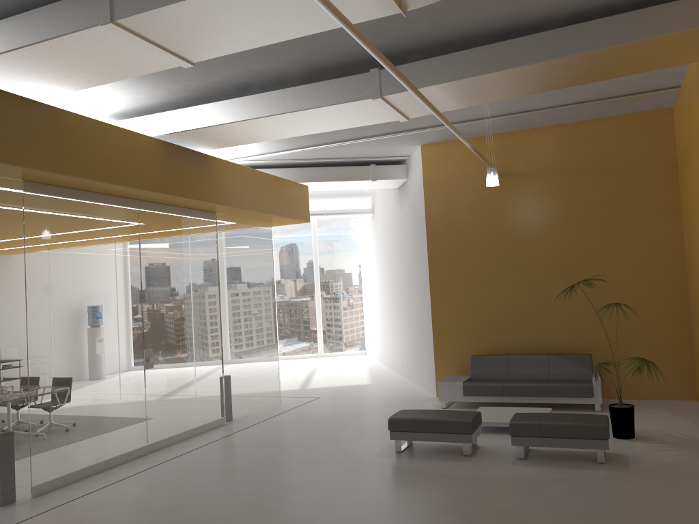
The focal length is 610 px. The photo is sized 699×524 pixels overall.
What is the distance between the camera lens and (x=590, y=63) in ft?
19.8

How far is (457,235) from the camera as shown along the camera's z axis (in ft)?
34.8

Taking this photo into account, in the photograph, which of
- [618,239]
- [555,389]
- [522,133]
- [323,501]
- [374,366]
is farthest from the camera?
[374,366]

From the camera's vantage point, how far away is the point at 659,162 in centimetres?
940

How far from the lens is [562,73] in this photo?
20.6 ft

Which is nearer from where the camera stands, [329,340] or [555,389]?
[555,389]

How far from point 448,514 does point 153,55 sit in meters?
4.73

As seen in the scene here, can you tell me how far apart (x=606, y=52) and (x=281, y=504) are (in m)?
5.25

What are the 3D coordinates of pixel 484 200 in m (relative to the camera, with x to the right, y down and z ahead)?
(2.34, -1.07, 10.44)

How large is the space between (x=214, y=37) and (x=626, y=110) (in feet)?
23.0

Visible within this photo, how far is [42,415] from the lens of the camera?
6.38 m

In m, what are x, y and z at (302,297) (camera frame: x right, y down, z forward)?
(-1.45, 1.10, 18.54)

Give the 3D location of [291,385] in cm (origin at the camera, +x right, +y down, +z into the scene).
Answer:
(-124, 266, 1298)

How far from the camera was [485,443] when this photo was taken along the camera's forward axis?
24.0ft

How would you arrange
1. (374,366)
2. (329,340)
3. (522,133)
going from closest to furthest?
(522,133) → (374,366) → (329,340)

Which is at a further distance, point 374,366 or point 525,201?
point 374,366

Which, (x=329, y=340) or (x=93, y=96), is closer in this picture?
(x=93, y=96)

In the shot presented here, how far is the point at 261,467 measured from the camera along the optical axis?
22.5 feet

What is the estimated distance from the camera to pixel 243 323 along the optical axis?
393 inches

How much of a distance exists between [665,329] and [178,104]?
7.87 m

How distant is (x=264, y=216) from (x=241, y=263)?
893mm

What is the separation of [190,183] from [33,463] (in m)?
3.85

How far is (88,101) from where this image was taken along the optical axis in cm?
761
